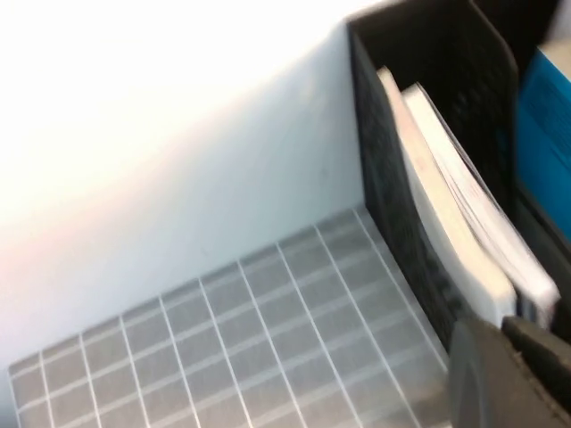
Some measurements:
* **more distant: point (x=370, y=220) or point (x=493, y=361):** point (x=370, y=220)
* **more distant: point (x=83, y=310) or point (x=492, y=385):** point (x=83, y=310)
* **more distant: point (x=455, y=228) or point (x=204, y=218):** point (x=204, y=218)
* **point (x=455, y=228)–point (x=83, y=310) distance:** 43 cm
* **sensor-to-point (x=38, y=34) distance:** 34 cm
